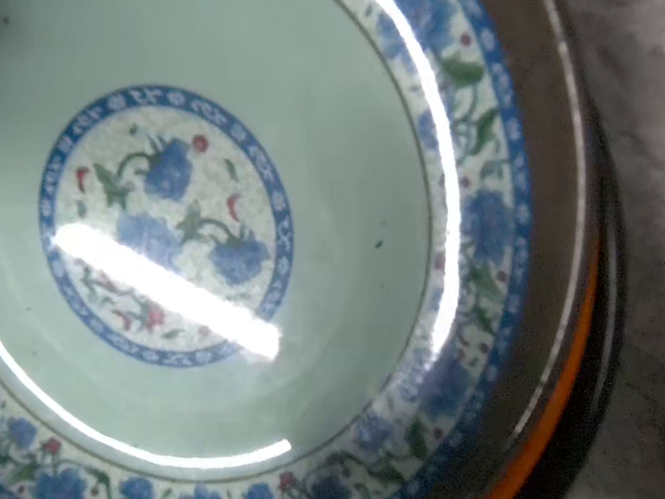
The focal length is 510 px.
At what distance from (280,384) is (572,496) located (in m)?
0.07

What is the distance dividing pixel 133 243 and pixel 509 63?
0.08m

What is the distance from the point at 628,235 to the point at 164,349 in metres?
0.10

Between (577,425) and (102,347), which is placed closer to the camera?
(577,425)

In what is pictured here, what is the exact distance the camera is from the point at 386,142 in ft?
0.31

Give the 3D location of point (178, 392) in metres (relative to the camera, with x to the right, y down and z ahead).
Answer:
(-0.033, 0.029, 0.108)

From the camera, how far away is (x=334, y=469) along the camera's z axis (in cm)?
10.2

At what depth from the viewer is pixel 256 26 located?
0.312ft

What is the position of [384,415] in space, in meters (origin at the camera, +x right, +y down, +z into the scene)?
(0.010, 0.031, 0.100)

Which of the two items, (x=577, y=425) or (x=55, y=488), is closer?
(x=577, y=425)

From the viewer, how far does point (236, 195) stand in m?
0.10

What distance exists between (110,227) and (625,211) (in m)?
0.10

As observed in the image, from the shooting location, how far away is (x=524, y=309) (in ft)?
0.28

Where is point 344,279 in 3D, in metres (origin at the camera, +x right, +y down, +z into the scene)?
(0.002, 0.006, 0.100)

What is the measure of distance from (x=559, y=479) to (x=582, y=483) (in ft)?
0.08

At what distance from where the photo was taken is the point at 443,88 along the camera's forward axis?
89mm

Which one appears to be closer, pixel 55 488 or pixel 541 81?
pixel 541 81

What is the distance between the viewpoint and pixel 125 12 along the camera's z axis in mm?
97

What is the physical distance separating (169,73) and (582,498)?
0.12 metres

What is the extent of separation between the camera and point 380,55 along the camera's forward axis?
9.2cm

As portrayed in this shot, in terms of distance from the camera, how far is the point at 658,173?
99mm
